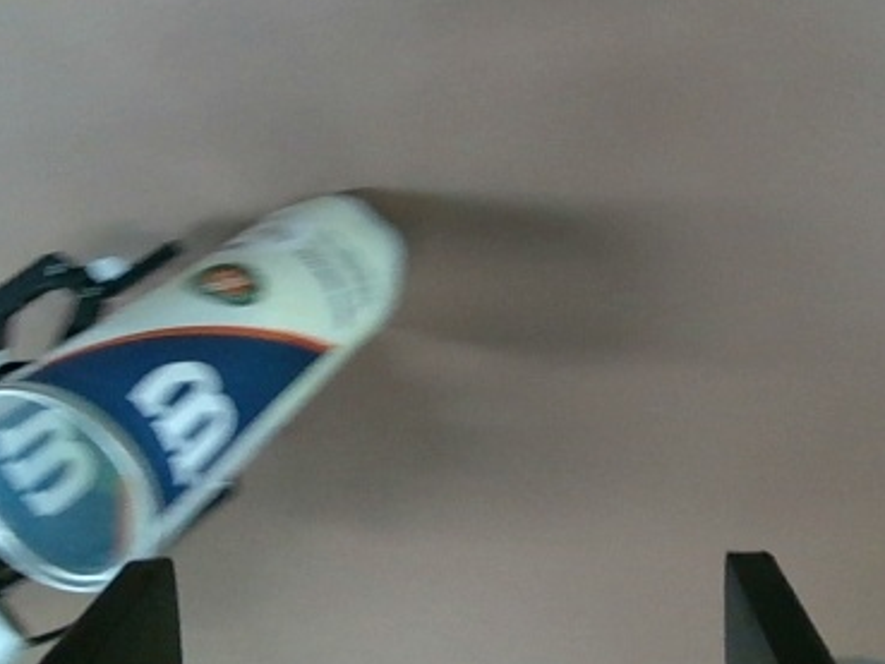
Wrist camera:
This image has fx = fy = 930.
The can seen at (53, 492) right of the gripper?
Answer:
nope
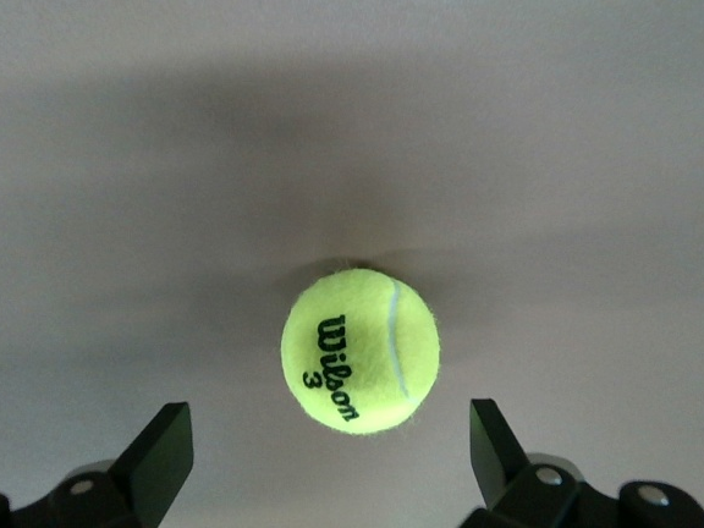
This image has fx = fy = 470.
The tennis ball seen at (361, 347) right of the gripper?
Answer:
yep
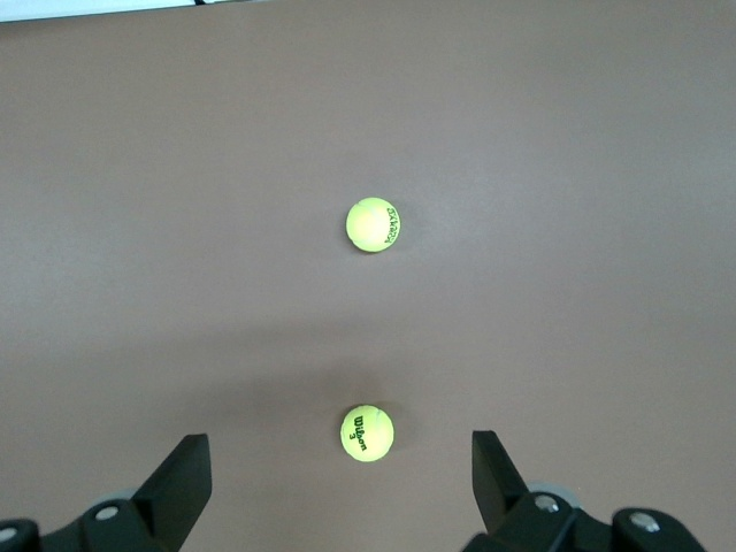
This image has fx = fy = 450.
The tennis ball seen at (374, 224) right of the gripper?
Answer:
yep
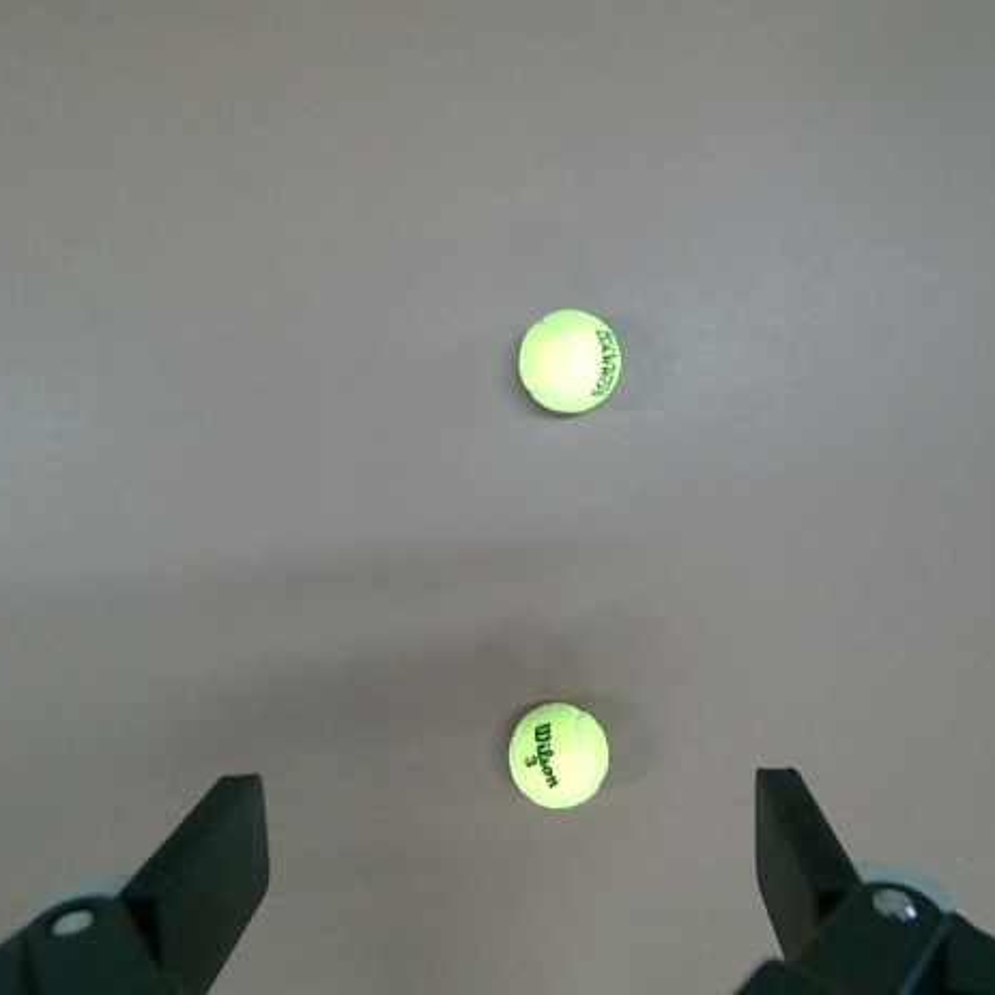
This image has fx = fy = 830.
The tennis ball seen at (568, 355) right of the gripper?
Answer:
yep
